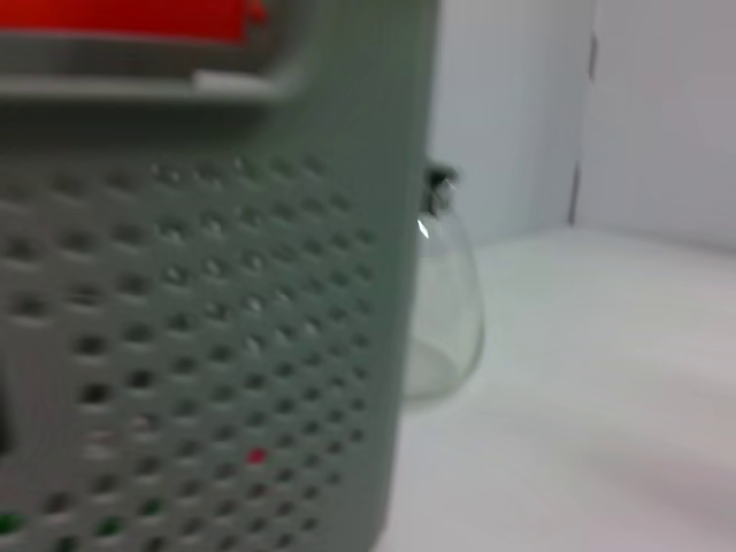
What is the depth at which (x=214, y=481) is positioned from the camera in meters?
0.171

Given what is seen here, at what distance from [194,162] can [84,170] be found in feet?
0.077

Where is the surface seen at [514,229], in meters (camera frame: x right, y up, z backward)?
(0.166, 0.055, -0.754)

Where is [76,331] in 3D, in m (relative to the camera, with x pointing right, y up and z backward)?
(-0.054, -0.010, -0.134)

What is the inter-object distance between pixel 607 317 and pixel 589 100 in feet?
1.207

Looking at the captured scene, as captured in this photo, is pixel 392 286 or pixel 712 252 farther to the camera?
pixel 712 252

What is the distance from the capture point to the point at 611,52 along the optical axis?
0.771 m

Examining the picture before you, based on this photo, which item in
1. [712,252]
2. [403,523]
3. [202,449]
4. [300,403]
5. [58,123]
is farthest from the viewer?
[712,252]

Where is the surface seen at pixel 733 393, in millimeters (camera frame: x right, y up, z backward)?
(214, -65, -407)

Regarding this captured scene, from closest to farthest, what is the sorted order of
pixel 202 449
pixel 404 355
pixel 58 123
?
pixel 58 123, pixel 202 449, pixel 404 355

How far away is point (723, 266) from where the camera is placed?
2.238 feet

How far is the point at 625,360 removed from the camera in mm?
447

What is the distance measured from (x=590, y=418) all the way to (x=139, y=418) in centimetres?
27.8

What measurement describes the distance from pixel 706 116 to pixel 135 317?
2.382 ft

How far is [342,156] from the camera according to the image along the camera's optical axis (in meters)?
0.178

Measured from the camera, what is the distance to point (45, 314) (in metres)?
0.129

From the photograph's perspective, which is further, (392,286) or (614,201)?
(614,201)

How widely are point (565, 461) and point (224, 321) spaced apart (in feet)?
0.725

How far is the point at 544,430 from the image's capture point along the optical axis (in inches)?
13.92

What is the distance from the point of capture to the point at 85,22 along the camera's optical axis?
35.1 cm

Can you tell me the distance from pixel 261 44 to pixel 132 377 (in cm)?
19.1

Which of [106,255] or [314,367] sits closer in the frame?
[106,255]

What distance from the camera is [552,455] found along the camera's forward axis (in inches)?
13.02
